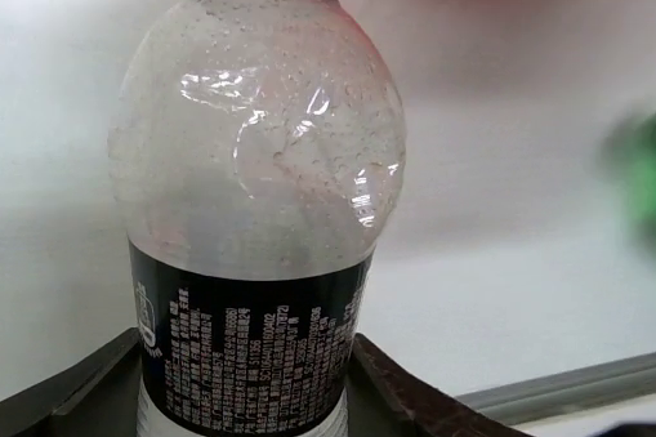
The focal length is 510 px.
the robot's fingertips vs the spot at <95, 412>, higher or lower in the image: higher
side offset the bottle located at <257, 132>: 0.4 centimeters to the right
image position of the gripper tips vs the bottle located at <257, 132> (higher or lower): lower
